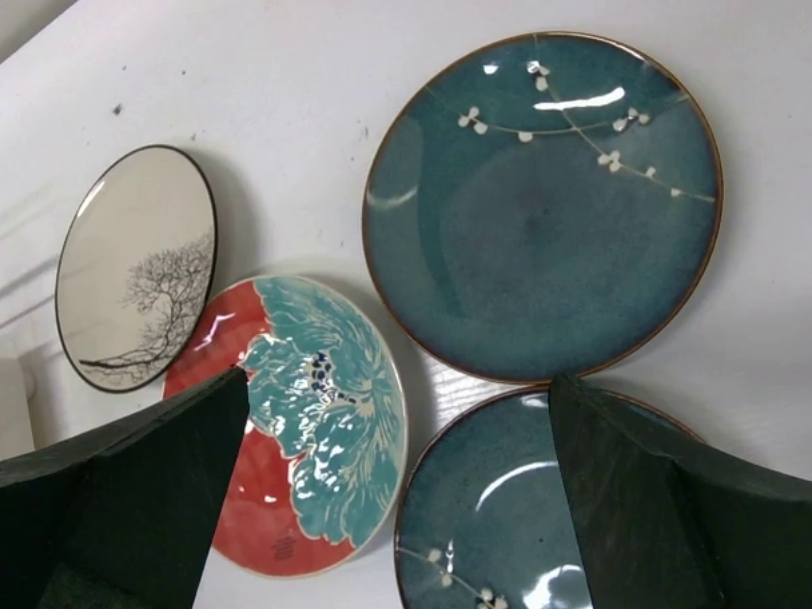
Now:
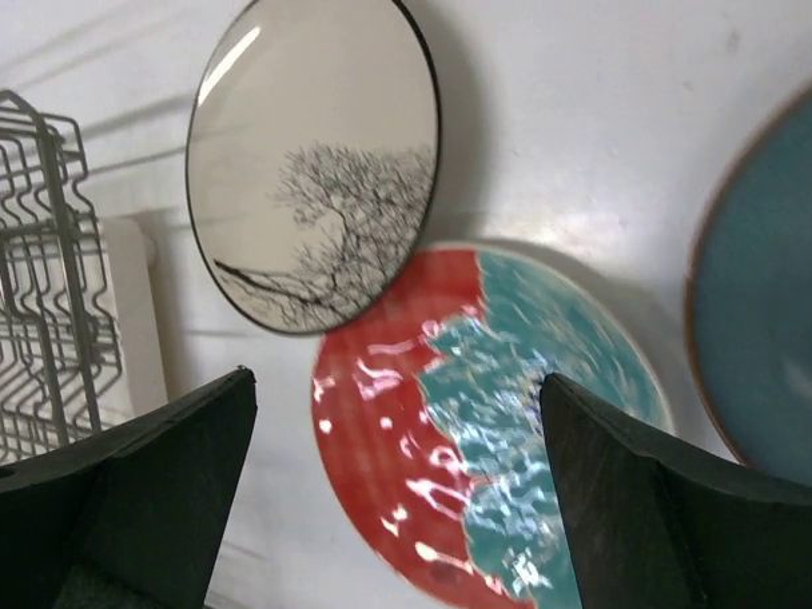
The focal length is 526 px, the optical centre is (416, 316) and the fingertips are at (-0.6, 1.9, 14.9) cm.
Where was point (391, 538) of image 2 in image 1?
[239, 541]
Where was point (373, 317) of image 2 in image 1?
[199, 357]
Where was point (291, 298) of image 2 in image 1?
[139, 364]
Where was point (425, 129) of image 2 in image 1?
[209, 217]
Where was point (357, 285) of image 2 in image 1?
[181, 333]
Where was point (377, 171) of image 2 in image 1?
[187, 256]
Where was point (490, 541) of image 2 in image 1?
[313, 507]
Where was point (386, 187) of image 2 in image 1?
[193, 263]
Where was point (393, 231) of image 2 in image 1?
[199, 287]
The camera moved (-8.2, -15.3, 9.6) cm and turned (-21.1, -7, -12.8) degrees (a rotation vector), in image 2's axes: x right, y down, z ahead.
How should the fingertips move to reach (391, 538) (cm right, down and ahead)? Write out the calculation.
Same point in image 1: (239, 541)
Lens distortion: small
With the camera's turn undone = (239, 541) rotated by (21.1, 7, 12.8) degrees = (297, 300)
Disparity in y = 300 − 538 = -238 px
Pixels from centre = 300 − 316 = -16 px
Depth = (focal length × move down − pixels from centre × move ahead) / disparity = (526 × (-15.3) − (-16) × 9.6) / (-238) = (-8047.8 − (-153.6)) / (-238) = -7894.2 / (-238) = 33.2 cm
Right of the camera = (x − centre x) × depth / focal length = (391 − 416) × 33.2 / 526 = -1.6 cm
Down from the camera = (y − centre y) × depth / focal length = (538 − 316) × 33.2 / 526 = 14.0 cm
From the fingertips = (right, down, depth) − fingertips = (-1.6, 14.0, 33.2) − (-0.6, 1.9, 14.9) = (-1.0, 12.1, 18.3) cm
Between the fingers? no
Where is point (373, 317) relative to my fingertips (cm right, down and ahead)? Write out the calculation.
Same point in image 1: (199, 357)
Lens distortion: small
With the camera's turn undone = (199, 357) rotated by (21.1, 7, 12.8) degrees = (280, 119)
Disparity in y = 119 − 317 = -198 px
Pixels from centre = 119 − 316 = -197 px
Depth = (focal length × move down − pixels from centre × move ahead) / disparity = (526 × (-15.3) − (-197) × 9.6) / (-198) = (-8047.8 − (-1891.2)) / (-198) = -6156.6 / (-198) = 31.1 cm
Right of the camera = (x − centre x) × depth / focal length = (373 − 416) × 31.1 / 526 = -2.5 cm
Down from the camera = (y − centre y) × depth / focal length = (317 − 316) × 31.1 / 526 = 0.1 cm
From the fingertips = (right, down, depth) − fingertips = (-2.5, 0.1, 31.1) − (-0.6, 1.9, 14.9) = (-1.9, -1.8, 16.2) cm
Between the fingers? no
